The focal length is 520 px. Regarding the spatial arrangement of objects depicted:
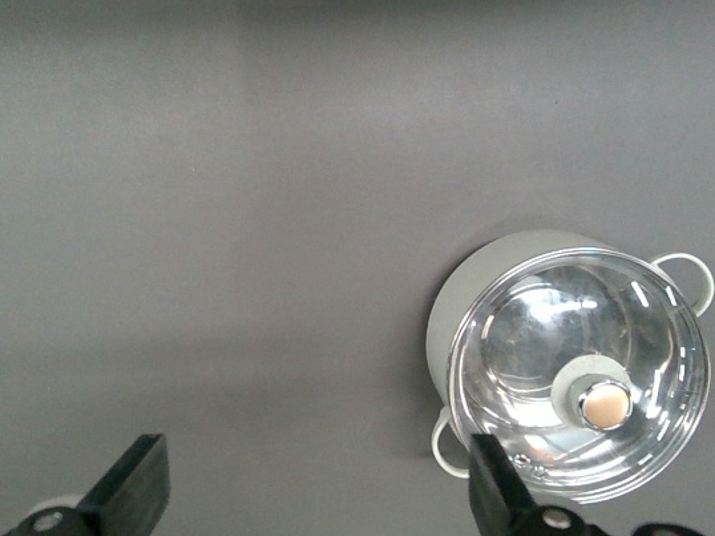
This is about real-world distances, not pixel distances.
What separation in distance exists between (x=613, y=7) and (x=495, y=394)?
0.429 metres

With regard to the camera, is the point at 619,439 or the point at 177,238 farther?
the point at 177,238

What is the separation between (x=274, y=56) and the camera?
0.545m

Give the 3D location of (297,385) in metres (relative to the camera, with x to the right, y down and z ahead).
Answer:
(-0.072, 0.139, 0.610)

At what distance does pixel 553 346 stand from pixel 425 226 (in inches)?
7.44

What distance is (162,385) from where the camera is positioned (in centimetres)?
60.6

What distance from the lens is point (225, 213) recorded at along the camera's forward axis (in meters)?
0.572

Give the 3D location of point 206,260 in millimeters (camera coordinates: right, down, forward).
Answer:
(-172, -9, 581)

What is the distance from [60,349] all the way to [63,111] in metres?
0.273

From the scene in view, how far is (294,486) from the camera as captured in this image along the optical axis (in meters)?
0.633

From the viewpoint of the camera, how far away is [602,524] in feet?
2.148

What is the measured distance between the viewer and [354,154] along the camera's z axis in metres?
0.565

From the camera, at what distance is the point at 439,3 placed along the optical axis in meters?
0.540

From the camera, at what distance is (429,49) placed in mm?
548

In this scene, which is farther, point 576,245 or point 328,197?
point 328,197

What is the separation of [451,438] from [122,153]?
19.07 inches

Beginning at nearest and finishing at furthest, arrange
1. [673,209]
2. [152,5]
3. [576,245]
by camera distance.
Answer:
[576,245]
[152,5]
[673,209]

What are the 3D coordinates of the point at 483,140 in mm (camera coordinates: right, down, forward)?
(137, -139, 566)

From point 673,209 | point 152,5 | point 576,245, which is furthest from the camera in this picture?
point 673,209

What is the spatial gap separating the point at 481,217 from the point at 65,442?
56.7 cm

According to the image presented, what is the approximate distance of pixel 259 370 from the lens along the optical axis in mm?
606

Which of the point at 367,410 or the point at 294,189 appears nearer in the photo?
the point at 294,189

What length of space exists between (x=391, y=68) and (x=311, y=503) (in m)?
0.523
